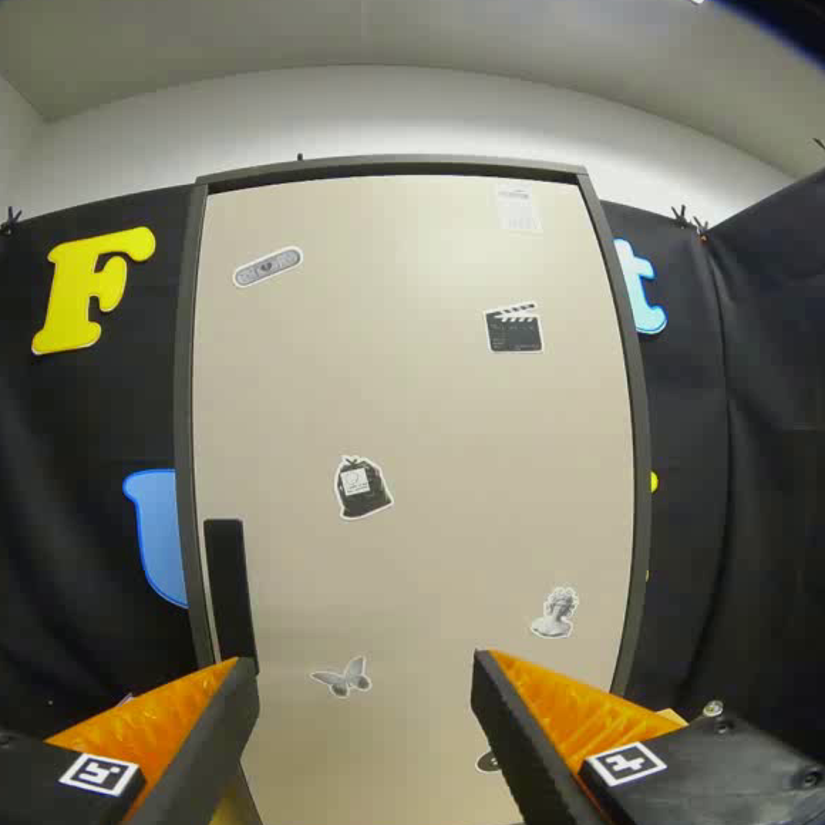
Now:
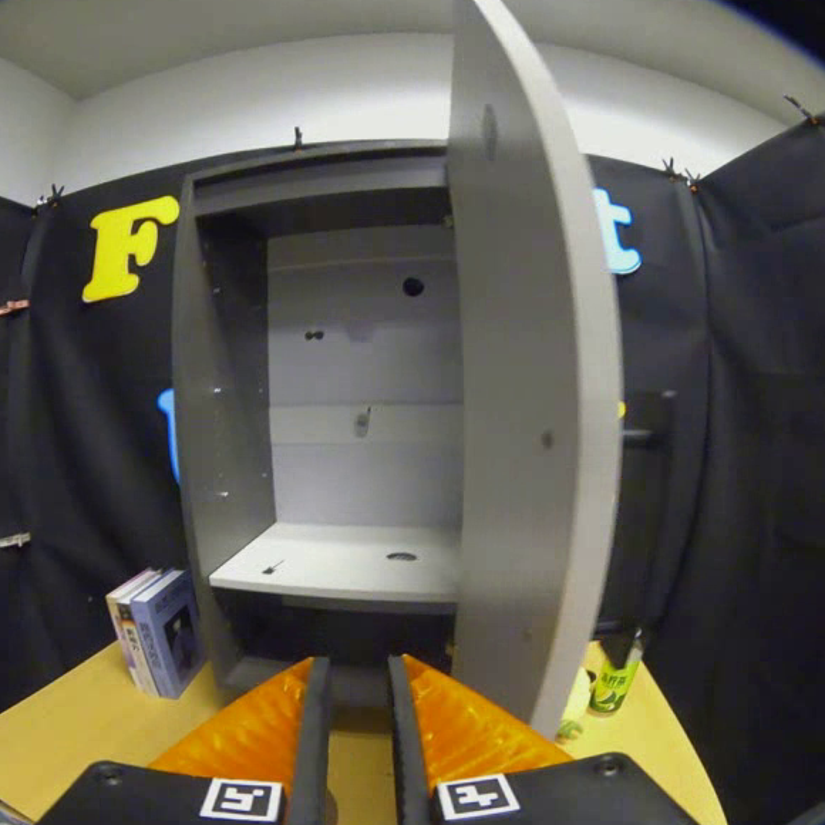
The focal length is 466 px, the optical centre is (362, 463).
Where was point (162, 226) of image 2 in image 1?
[134, 263]
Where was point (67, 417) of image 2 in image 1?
[14, 485]
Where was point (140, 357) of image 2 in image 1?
[95, 427]
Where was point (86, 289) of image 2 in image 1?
[36, 338]
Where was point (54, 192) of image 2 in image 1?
[10, 217]
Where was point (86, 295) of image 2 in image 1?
[36, 345]
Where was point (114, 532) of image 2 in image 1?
[66, 631]
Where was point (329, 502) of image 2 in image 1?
hidden
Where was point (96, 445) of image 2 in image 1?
[48, 521]
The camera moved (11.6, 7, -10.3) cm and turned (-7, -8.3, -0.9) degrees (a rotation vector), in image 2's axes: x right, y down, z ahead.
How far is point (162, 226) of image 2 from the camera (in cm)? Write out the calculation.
Same point in image 1: (134, 263)
Lens distortion: too large to triangulate
Estimated depth ≈ 88.3 cm
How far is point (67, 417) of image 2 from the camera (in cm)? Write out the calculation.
Same point in image 1: (14, 485)
Lens distortion: too large to triangulate
Estimated depth ≈ 95.0 cm
